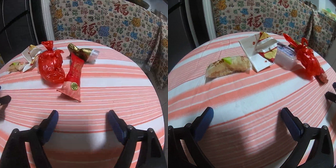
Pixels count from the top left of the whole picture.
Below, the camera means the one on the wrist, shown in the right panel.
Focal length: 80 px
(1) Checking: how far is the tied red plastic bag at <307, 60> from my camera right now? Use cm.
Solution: 14.5 cm
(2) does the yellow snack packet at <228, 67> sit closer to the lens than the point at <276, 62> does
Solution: yes
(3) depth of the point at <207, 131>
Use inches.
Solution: 3.4 in
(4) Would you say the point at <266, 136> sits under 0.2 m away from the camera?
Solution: yes
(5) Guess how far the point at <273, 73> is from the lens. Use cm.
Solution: 16.2 cm
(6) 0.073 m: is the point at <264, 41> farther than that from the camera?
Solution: yes
